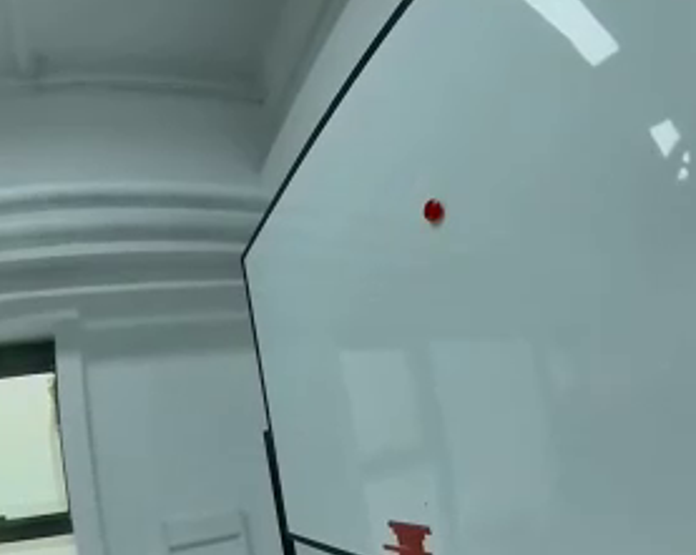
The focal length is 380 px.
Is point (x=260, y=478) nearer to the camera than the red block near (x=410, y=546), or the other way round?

red block near (x=410, y=546)

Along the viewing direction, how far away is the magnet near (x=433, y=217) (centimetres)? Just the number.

58.3

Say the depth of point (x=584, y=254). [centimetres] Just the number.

39.8

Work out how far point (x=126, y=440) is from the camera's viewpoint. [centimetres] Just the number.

129.6

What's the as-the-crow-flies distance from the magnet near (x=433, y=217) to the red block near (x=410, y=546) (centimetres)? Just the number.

52.0

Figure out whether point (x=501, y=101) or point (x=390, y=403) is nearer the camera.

point (x=501, y=101)

